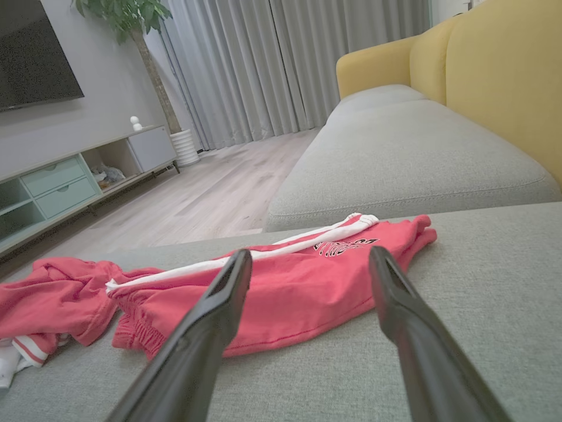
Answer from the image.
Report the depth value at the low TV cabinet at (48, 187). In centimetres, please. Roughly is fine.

Around 197 cm

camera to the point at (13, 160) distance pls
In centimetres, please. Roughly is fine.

Around 211 cm

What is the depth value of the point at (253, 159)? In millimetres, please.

Around 2840 mm

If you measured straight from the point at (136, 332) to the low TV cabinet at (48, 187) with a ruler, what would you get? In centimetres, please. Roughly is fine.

Around 222 cm

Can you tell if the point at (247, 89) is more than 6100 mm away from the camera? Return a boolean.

False

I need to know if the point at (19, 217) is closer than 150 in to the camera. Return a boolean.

True

